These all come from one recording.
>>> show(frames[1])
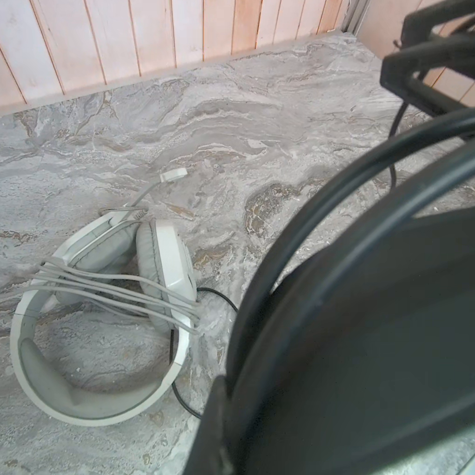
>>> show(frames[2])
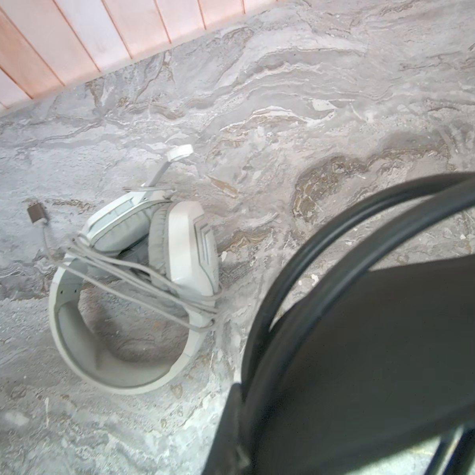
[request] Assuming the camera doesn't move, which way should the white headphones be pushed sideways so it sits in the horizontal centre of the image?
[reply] Right
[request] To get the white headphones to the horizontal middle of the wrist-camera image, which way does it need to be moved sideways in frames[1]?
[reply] Right
